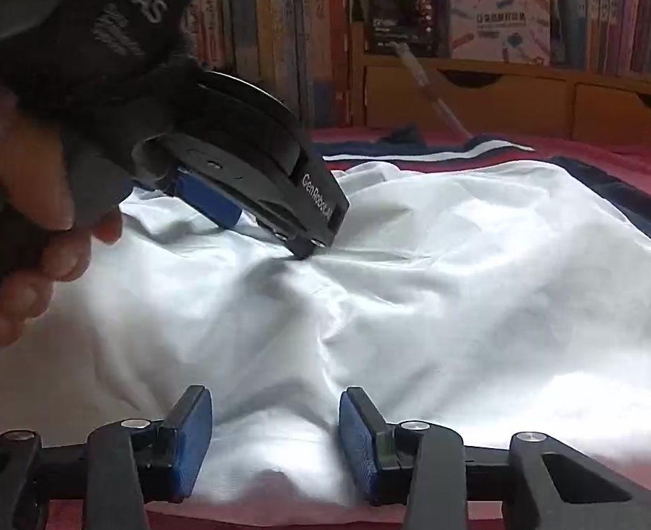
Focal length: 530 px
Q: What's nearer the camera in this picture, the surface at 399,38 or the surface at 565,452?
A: The surface at 565,452
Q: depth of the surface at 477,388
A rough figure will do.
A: 15 centimeters
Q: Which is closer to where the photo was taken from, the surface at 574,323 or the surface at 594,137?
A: The surface at 574,323
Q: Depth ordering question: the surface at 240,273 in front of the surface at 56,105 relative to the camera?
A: No
